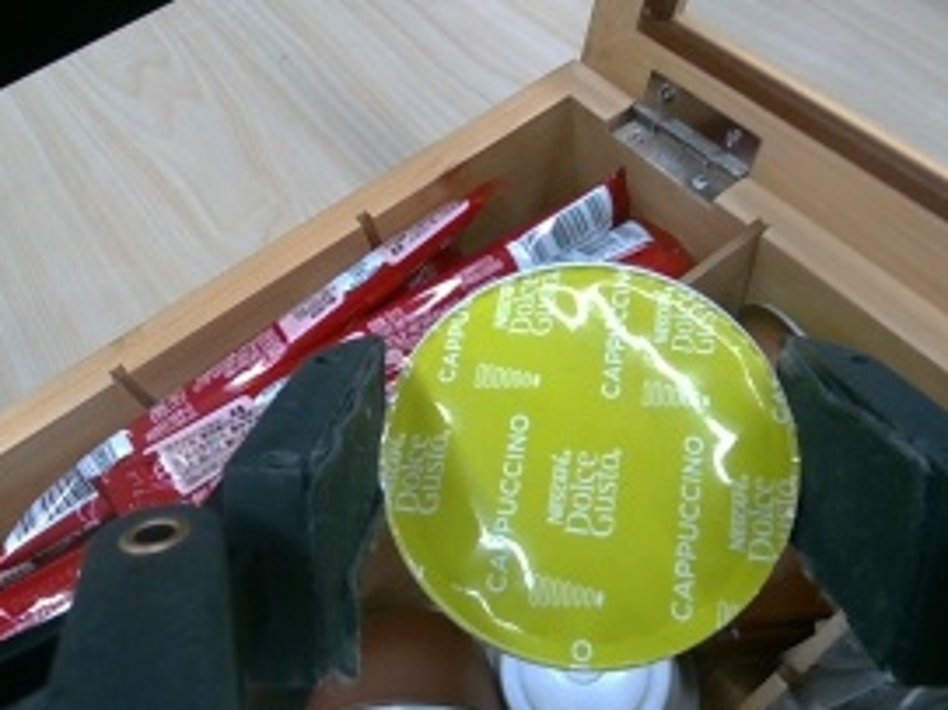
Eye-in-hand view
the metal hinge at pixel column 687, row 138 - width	2.0 centimetres
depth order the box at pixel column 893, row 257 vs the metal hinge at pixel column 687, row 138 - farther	the metal hinge
